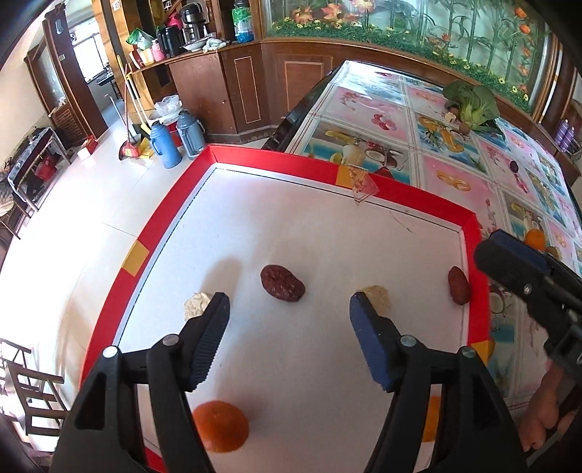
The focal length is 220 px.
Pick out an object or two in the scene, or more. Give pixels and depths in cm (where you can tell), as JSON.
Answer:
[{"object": "fruit-patterned tablecloth", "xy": [455, 175], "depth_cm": 21.4}, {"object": "leafy green vegetable", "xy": [473, 104]}, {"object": "dark red date", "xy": [282, 283], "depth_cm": 13.0}]

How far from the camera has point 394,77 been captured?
383 mm

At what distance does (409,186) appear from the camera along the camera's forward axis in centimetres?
15.3

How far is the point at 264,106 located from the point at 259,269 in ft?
4.58

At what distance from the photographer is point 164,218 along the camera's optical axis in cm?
15.8

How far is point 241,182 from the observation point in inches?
7.57

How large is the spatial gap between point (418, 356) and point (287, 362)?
0.258ft

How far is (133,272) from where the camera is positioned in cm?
13.5

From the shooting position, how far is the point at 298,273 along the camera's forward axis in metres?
0.15

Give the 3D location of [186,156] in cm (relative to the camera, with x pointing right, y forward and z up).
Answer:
(-72.7, 139.5, 59.1)

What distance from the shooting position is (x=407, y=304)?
0.436ft

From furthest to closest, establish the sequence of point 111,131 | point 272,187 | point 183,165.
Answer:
point 111,131, point 183,165, point 272,187

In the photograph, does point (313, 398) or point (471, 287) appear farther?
point (471, 287)

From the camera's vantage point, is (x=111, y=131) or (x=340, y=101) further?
(x=111, y=131)

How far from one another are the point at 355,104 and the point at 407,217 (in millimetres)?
222

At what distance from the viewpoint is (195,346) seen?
7.1 centimetres

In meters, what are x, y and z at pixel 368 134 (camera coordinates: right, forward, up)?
(0.100, 0.247, 0.133)

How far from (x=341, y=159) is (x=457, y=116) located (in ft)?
1.06
